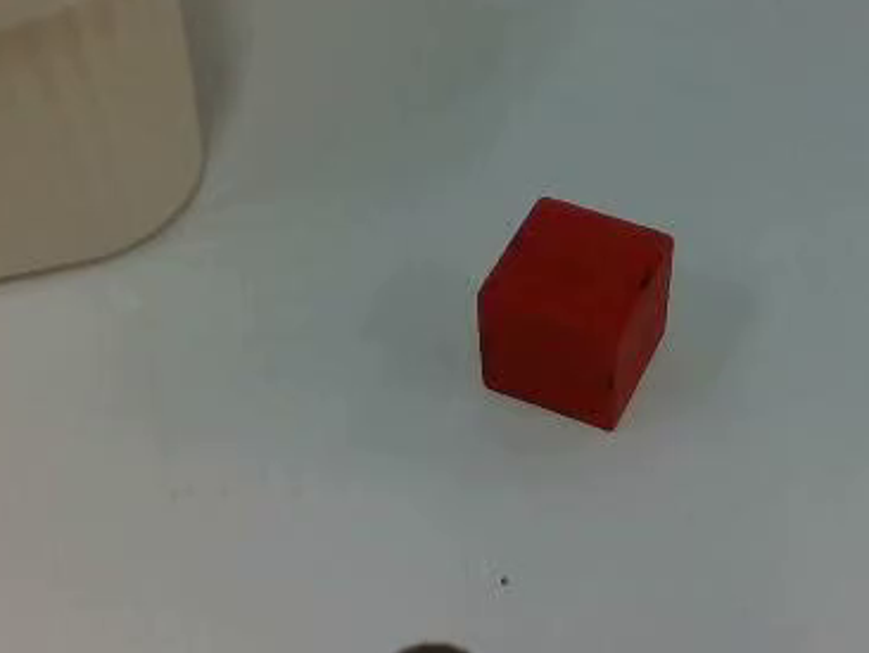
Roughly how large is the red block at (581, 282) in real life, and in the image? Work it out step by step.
True size ≈ 6.6 cm
Edge pixels: (539, 405), (606, 214)
Size in the image = √((606 − 539)² + (405 − 214)²) = 202 px
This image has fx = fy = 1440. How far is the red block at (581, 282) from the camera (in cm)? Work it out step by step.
Distance = focal length × true size / size in the image = 1440 × 6.6 / 202 = 47.0 cm
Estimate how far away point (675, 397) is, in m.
0.486
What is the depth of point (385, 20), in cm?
62.8
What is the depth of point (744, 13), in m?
0.626
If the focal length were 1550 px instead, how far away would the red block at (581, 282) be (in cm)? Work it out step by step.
Distance = focal length × true size / size in the image = 1550 × 6.6 / 202 = 50.6 cm
